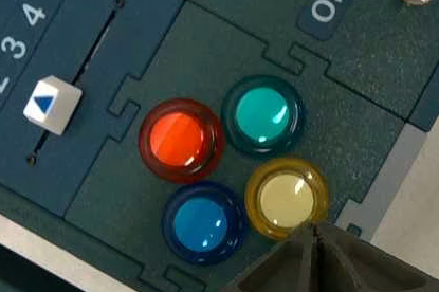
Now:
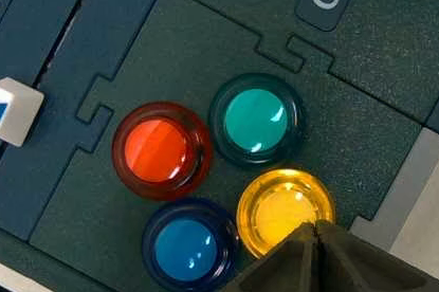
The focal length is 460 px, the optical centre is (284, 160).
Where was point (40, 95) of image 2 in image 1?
[79, 91]
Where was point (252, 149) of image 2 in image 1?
[259, 140]
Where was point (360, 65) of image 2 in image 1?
[351, 69]
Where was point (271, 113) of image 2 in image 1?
[276, 109]
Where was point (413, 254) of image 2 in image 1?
[403, 246]
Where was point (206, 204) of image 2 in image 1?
[218, 187]
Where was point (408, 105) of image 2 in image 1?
[393, 104]
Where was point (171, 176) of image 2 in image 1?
[189, 161]
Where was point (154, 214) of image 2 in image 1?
[174, 194]
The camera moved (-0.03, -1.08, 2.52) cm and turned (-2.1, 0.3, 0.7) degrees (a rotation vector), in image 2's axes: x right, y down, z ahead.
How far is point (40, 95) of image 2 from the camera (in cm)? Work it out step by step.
In image 1: (79, 91)
Lens distortion: small
With the camera's turn undone = (79, 91) rotated by (2.1, -0.3, -0.7) degrees = (74, 76)
Shift in x = 74 - 40 = 34 px
Pixels from centre = 74 - 284 = -210 px
Depth = (focal length * move right - pixels from centre * move ahead) / shift = (460 * (-0.03) - (-210) * 2.52) / 34 = (-13.8 - (-529.2)) / 34 = 515.4 / 34 = 15.2 cm
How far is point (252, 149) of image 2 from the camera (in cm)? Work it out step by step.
In image 1: (259, 140)
Lens distortion: small
With the camera's turn undone = (259, 140) rotated by (2.1, -0.3, -0.7) degrees = (256, 123)
Shift in y = 123 - 149 = -26 px
Pixels from centre = 123 - 160 = -37 px
Depth = (focal length * move down - pixels from centre * move ahead) / shift = (460 * (-1.08) - (-37) * 2.52) / (-26) = (-496.8 - (-93.24)) / (-26) = -403.56 / (-26) = 15.5 cm
